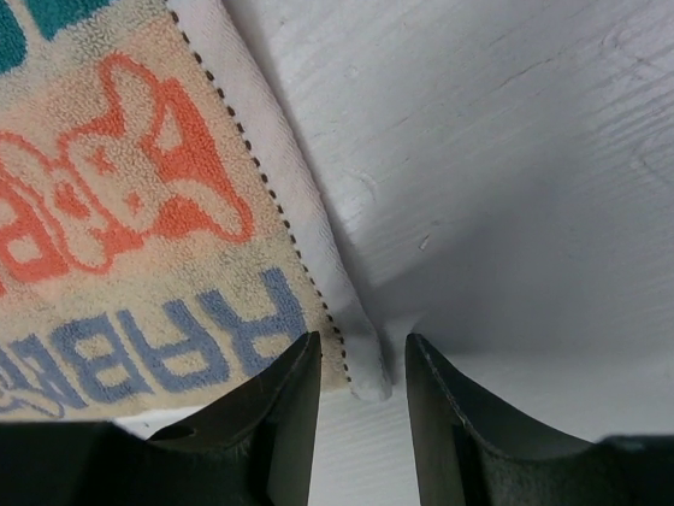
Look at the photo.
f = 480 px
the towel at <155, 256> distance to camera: 0.158 m.
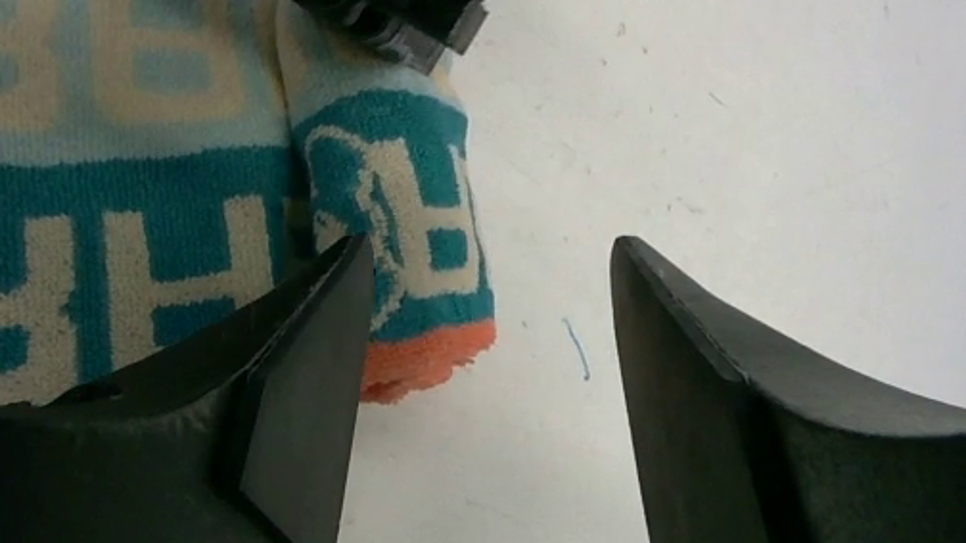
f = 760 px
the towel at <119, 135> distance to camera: 0.172 m.
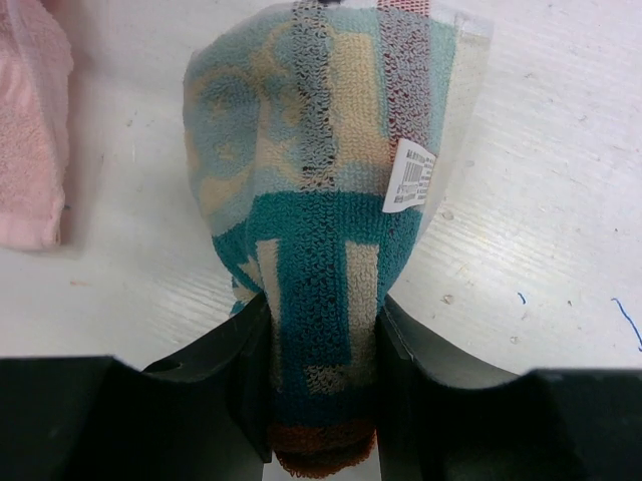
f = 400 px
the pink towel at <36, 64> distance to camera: 0.159 m.
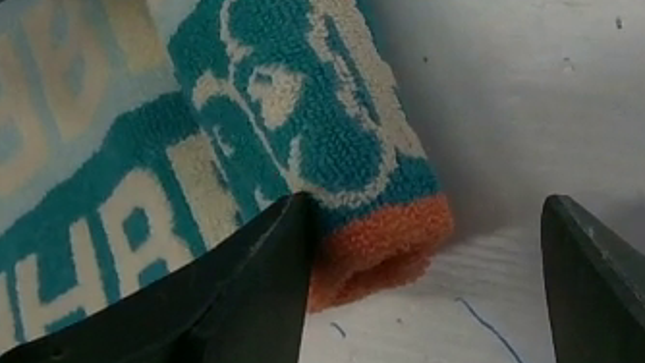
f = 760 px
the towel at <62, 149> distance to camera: 0.215 m.
